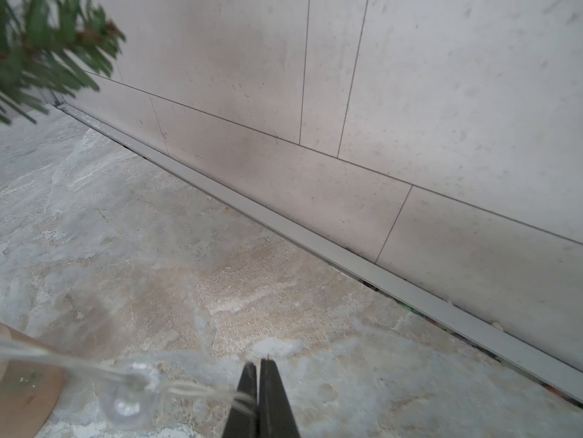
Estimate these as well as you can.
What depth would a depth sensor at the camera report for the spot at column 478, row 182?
It's about 0.171 metres away.
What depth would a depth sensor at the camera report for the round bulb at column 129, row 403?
It's about 0.155 metres away.
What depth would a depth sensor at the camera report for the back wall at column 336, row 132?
It's about 0.202 metres away.
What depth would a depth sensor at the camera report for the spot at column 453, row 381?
It's about 0.179 metres away.
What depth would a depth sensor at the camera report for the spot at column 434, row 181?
It's about 0.184 metres away.
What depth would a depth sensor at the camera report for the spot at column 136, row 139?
It's about 0.403 metres away.
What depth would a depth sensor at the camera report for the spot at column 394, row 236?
I'd say 0.228 metres.
